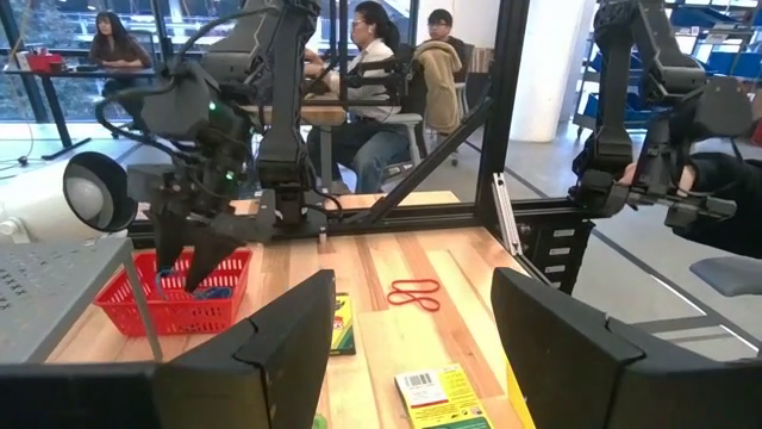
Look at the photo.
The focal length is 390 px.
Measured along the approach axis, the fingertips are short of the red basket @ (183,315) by 10.8in.
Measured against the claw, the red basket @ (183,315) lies left.
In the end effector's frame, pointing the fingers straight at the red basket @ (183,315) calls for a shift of 9.3in to the left and 7.7in down.
